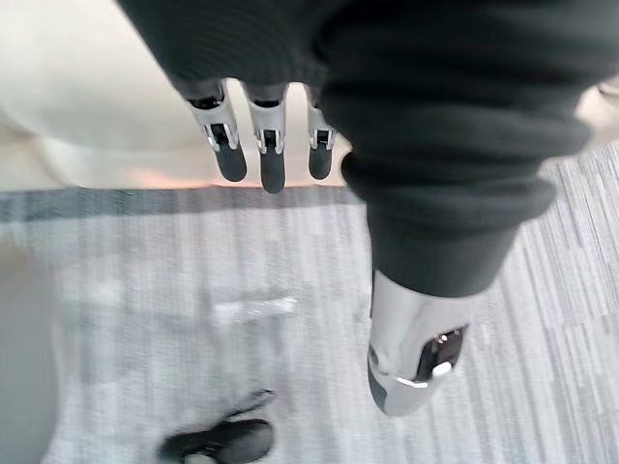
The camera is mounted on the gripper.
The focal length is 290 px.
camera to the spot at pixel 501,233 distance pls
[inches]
3.2
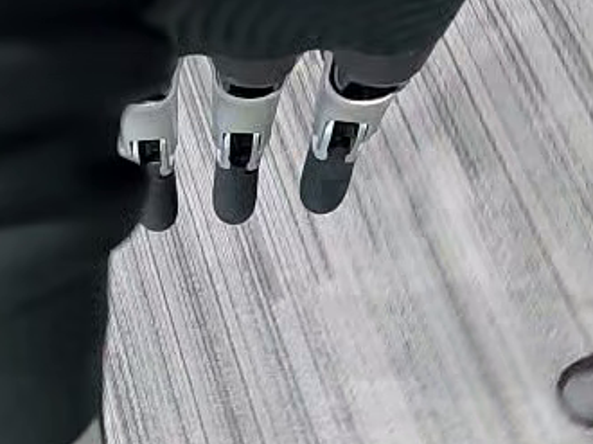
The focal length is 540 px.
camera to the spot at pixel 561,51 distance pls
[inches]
23.5
